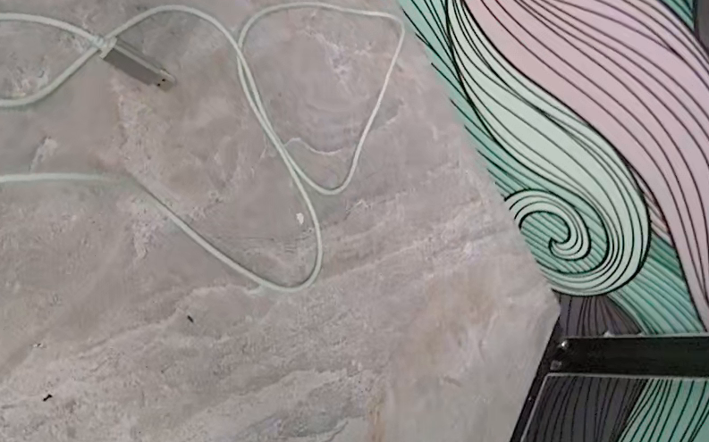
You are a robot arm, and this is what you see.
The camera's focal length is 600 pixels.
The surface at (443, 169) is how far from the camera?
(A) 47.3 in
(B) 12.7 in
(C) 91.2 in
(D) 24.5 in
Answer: D
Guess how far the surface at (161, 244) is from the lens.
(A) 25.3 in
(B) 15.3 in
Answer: B
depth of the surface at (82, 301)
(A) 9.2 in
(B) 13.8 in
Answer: B
